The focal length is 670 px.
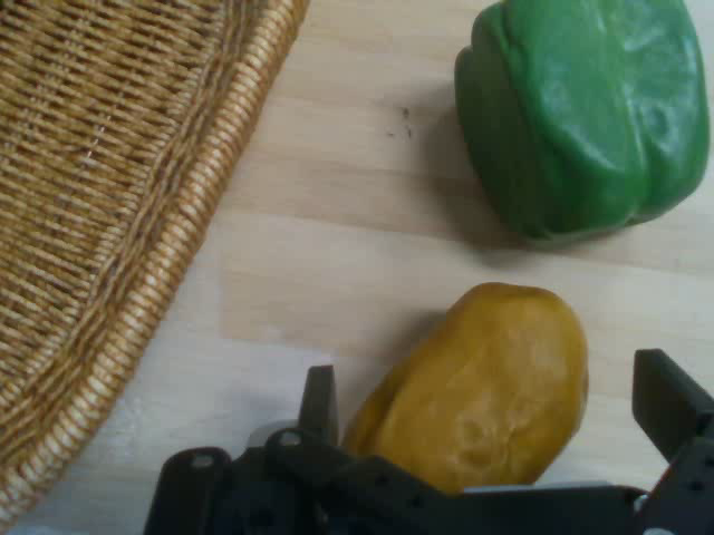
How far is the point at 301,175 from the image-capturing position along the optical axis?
26.0 cm

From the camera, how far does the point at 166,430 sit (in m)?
0.242

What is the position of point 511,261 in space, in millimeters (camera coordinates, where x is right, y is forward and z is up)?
(58, 253, 2)

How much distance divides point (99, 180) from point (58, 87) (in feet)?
0.134

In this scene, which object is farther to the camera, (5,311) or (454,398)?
(5,311)

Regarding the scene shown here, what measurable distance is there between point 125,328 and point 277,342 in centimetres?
5.5

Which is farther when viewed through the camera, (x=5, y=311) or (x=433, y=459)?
(x=5, y=311)

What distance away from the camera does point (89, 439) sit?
217 mm

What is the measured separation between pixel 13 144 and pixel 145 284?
0.087m

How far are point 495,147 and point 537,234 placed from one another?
33mm

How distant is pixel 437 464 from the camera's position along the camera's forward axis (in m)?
0.176

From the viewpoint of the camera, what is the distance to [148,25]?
26.5cm

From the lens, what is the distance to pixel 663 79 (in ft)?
0.681

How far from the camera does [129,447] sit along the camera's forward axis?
0.241m

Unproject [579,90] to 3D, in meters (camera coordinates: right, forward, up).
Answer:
(0.065, 0.201, 0.052)

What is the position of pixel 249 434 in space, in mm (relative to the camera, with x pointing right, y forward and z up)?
(-39, 242, -60)

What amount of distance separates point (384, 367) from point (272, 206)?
0.074 m

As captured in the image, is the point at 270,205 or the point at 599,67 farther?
the point at 270,205

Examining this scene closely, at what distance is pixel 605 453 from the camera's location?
0.792ft

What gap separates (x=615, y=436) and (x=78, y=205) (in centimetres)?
21.1

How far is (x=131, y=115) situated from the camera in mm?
257
